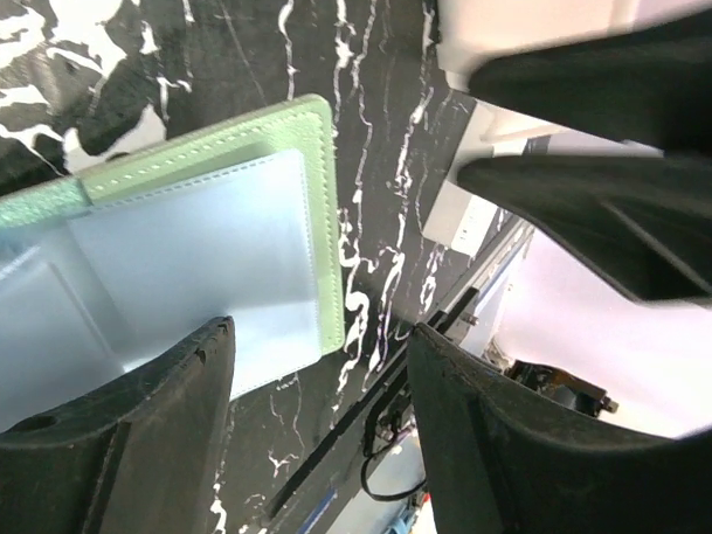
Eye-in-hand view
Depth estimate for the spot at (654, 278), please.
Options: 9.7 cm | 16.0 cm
16.0 cm
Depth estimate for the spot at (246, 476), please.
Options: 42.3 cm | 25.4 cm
25.4 cm
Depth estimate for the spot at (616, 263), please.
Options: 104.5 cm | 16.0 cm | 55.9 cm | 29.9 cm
16.0 cm
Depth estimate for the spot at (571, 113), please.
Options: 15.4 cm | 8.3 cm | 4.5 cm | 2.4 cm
15.4 cm
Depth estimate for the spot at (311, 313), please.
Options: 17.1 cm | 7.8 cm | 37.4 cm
17.1 cm
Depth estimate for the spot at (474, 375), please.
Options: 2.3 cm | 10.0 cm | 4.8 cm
10.0 cm
